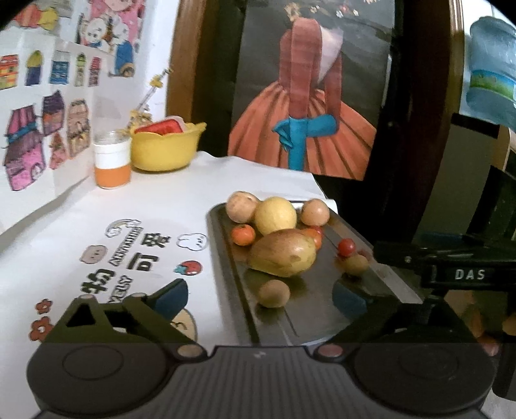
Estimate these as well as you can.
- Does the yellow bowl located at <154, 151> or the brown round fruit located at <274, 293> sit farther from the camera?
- the yellow bowl
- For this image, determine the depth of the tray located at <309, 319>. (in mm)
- 211 mm
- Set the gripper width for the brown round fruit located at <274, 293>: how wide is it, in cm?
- 3.0 cm
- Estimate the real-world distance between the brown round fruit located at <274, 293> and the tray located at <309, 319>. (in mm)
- 43 mm
